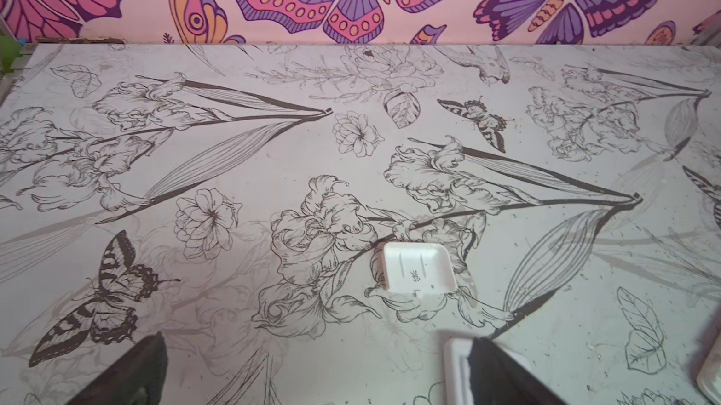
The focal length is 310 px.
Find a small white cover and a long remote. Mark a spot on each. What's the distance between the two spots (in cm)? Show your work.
Small white cover: at (416, 267), depth: about 25.3 cm
Long remote: at (457, 387), depth: about 19.4 cm
Gap across the image: about 5.5 cm
Depth gap = 25.3 - 19.4 = 5.9 cm
Straight-line distance = sqrt(gap across the image^2 + depth gap^2) = sqrt(5.5^2 + 5.9^2) = 8.1 cm
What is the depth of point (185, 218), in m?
0.260
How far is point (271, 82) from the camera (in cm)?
37.9
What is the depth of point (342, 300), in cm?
23.5
